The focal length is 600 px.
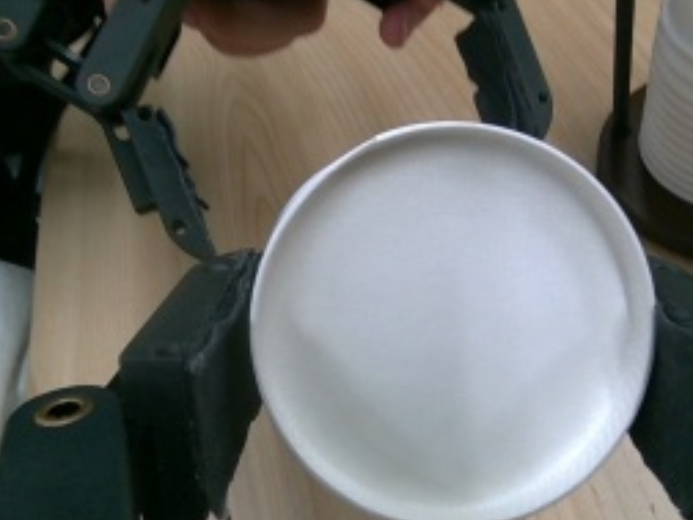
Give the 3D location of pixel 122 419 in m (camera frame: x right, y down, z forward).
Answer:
(-0.024, 0.017, 0.067)

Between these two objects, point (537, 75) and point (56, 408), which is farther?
point (537, 75)

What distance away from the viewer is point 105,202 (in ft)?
1.124

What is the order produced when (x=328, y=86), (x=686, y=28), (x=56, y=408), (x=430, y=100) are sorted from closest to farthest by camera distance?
(x=56, y=408) → (x=686, y=28) → (x=430, y=100) → (x=328, y=86)

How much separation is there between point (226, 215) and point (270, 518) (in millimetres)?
154

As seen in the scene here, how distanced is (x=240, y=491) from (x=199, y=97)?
0.819 feet

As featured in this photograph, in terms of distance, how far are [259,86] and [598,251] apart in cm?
31.9

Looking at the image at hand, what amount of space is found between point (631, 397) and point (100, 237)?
301 mm

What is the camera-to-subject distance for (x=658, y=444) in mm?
80

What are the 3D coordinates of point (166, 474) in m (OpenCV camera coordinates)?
(-0.021, 0.025, 0.071)

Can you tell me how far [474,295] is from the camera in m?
0.082

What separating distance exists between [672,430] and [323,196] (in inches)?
2.21

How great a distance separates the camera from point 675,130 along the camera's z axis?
0.213 m

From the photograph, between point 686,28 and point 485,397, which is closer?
point 485,397

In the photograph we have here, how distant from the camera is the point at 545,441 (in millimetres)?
81

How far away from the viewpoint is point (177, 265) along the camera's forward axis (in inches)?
11.75

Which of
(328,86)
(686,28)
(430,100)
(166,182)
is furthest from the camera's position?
(328,86)

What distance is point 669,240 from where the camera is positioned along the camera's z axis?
0.226 metres

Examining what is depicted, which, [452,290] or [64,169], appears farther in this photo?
[64,169]

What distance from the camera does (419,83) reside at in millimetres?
332

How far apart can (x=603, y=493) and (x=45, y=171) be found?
350 millimetres

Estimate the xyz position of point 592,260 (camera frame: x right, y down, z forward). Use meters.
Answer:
(0.034, 0.000, 0.081)

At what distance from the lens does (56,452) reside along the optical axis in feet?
0.203
